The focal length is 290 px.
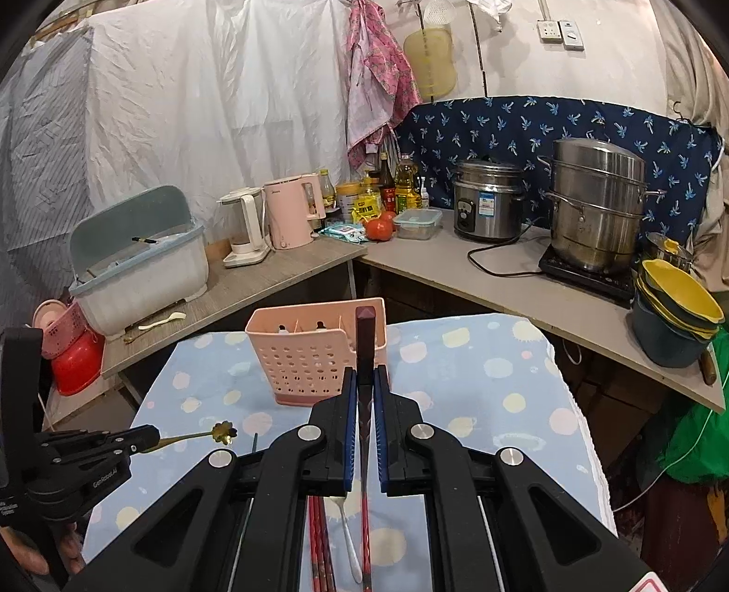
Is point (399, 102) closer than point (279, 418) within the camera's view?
No

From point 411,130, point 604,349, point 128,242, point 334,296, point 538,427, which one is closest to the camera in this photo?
point 538,427

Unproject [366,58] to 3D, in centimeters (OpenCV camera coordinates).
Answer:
(0.6, -107.8, 97.6)

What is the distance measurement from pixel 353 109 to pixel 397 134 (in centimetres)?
28.8

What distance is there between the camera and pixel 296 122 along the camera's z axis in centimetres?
96.8

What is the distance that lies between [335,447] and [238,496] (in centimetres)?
3.0

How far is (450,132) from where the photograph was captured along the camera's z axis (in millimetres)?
1062

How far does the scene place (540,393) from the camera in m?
0.355

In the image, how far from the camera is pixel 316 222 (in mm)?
1015

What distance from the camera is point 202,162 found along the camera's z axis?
0.771 meters

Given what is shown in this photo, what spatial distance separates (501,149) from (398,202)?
0.479 meters

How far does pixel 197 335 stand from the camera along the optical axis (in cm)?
59.7

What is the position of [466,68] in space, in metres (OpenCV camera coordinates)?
(0.445, -1.011, 0.920)

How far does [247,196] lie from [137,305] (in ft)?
1.443

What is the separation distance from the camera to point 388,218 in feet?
3.288

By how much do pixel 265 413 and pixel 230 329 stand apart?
0.321 m

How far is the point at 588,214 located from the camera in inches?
19.35

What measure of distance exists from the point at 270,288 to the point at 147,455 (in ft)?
1.570

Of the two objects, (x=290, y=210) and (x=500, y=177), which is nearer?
(x=500, y=177)

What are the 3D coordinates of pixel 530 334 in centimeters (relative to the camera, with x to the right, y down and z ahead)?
(29.9, 6.8, 45.7)

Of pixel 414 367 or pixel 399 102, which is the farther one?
pixel 399 102

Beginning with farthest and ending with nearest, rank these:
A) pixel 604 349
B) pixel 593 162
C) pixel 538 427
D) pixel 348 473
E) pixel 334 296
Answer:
pixel 334 296 → pixel 593 162 → pixel 604 349 → pixel 538 427 → pixel 348 473

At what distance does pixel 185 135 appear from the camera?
68.6 cm
